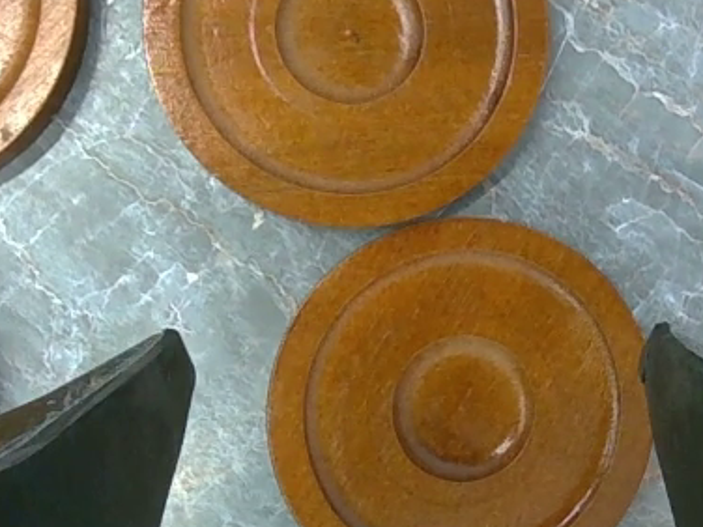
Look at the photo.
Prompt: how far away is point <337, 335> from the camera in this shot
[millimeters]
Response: ~224 mm

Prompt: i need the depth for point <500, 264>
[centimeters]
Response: ~22.3 cm

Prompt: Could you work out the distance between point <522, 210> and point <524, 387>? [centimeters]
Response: ~5.1 cm

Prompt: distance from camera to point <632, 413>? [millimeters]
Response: ~224 mm

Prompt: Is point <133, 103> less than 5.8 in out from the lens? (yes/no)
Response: no

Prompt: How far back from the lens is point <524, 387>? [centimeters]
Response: ~22.6 cm

